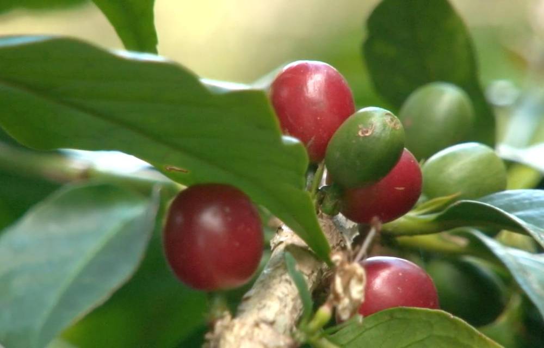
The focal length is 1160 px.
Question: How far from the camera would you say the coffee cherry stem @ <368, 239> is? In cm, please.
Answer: 15.4 cm

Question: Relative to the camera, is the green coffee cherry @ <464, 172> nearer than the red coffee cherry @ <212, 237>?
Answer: no

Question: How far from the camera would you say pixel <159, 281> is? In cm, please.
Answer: 23.9 cm

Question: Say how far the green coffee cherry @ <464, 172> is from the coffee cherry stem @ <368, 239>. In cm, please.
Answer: 4.6 cm

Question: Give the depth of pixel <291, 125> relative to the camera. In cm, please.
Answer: 17.3 cm

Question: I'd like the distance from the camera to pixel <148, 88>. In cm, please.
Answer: 15.1 cm

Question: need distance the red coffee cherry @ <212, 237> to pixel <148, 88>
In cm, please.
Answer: 2.1 cm

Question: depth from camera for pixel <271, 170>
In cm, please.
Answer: 15.7 cm

